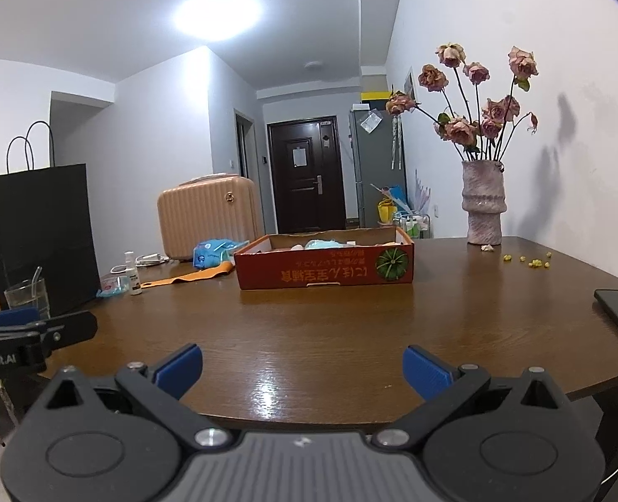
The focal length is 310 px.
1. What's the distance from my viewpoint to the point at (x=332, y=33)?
114.6 inches
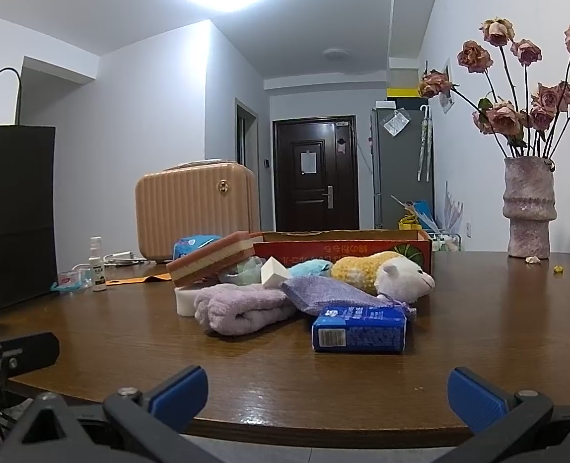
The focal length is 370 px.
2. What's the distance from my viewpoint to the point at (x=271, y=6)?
117.0 inches
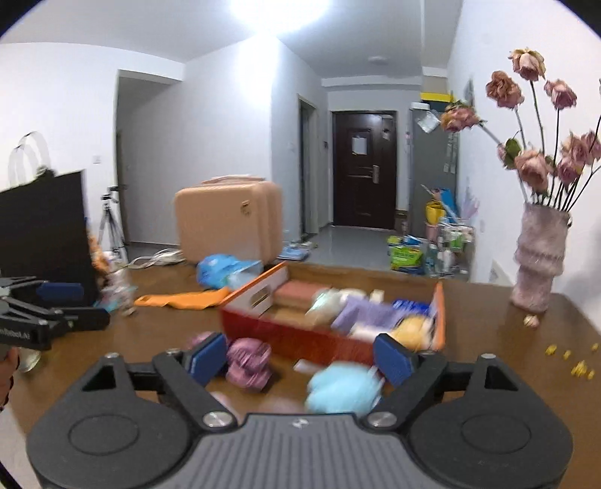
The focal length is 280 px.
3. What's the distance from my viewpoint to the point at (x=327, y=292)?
19.0 inches
